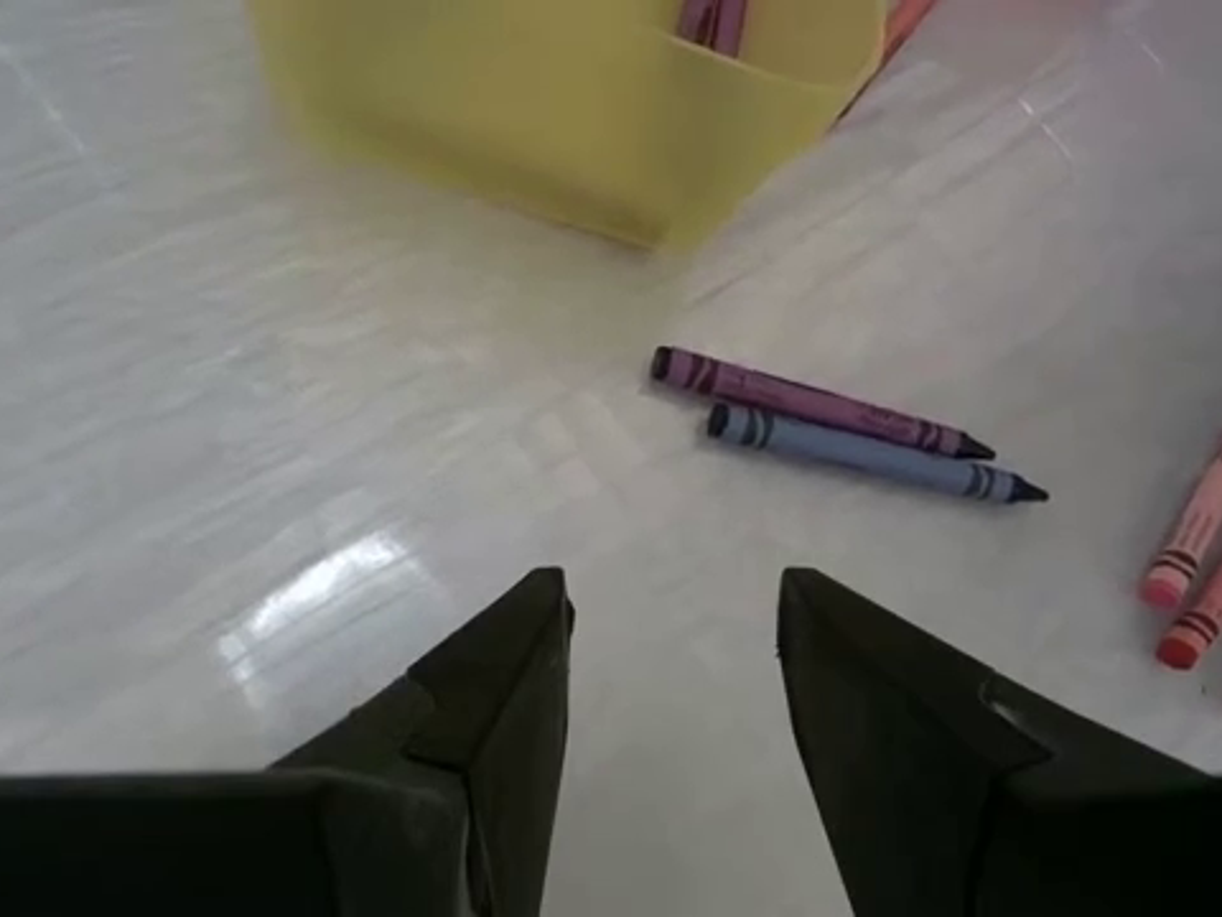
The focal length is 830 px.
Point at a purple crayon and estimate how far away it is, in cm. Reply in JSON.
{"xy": [688, 370], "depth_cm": 19.4}
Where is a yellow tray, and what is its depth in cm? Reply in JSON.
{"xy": [535, 100], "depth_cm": 17.1}
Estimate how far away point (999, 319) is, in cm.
23.3
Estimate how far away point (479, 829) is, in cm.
6.3
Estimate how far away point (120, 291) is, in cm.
17.1
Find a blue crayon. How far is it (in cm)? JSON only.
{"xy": [752, 429], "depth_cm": 19.3}
